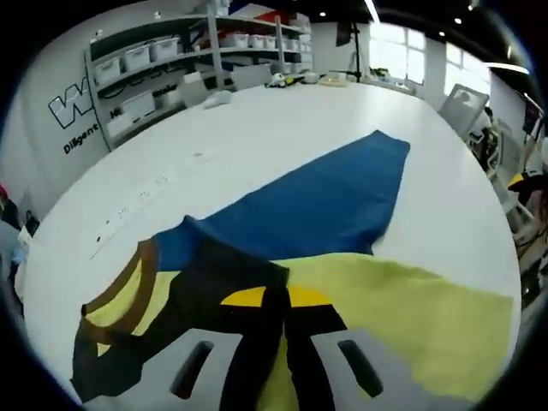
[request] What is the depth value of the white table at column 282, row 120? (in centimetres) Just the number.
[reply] 40.6
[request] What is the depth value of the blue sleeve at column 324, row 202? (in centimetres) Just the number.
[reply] 18.6
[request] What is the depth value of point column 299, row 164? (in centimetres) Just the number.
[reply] 24.7
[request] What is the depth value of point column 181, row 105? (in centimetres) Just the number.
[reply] 160.0
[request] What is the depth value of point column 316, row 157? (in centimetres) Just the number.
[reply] 25.8
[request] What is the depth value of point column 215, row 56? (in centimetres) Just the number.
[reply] 155.9
